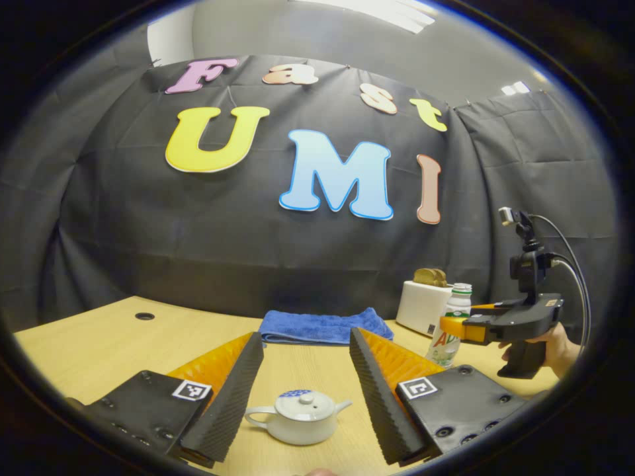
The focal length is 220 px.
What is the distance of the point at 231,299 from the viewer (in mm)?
591

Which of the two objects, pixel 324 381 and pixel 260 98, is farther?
pixel 260 98

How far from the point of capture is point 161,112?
1.887 ft

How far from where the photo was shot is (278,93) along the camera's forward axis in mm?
703

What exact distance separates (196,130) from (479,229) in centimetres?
130.1

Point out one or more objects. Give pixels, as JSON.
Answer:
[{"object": "bench", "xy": [95, 343]}, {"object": "teapot", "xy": [295, 423]}]

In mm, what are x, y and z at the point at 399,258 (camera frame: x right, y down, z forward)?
(294, 79, 709)

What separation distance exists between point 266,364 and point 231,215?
0.483m

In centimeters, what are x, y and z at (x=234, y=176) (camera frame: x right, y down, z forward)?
(-26.6, -23.1, 62.3)

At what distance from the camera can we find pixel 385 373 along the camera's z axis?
3.24 inches

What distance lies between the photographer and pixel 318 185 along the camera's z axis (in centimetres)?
66.9

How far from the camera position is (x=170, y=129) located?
57.9 cm

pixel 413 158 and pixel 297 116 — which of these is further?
pixel 413 158

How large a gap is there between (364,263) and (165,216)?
0.678 meters

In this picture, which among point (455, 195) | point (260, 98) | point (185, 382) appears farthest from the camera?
point (455, 195)

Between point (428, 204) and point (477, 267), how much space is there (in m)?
0.416

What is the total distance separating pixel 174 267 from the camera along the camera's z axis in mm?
558

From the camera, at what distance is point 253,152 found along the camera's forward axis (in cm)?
64.7
